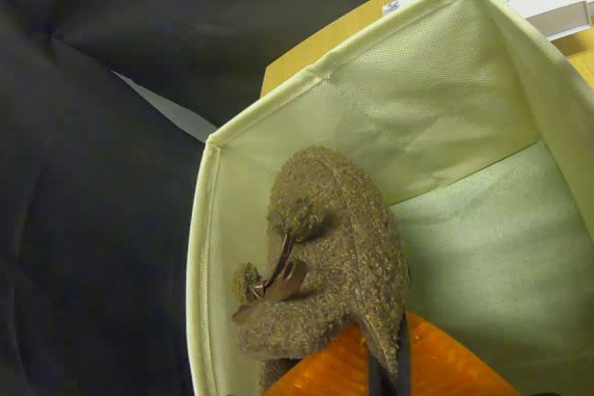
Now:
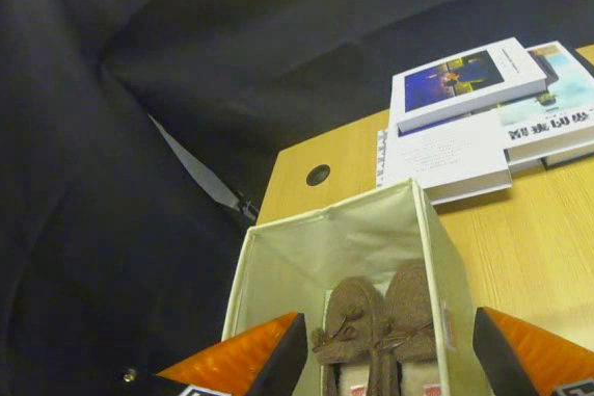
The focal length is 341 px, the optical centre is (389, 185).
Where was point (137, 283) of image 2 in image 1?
[139, 259]
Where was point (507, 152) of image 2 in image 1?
out of view
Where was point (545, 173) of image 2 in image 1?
out of view
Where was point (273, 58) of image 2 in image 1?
out of view
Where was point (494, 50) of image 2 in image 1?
out of view
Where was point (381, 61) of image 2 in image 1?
out of view
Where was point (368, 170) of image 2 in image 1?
hidden
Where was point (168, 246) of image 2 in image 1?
[166, 209]
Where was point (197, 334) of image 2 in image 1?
hidden
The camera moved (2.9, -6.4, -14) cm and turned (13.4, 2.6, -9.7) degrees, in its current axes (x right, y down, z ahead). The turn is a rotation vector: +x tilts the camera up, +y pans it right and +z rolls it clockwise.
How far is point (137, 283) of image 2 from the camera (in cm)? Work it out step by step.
Match in image 1: (139, 259)
Lens distortion: too large to triangulate
Depth by eye ≈ 62.8 cm
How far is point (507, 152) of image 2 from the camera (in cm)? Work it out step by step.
Match in image 1: out of view, so can't triangulate
Depth by eye ≈ 40.2 cm
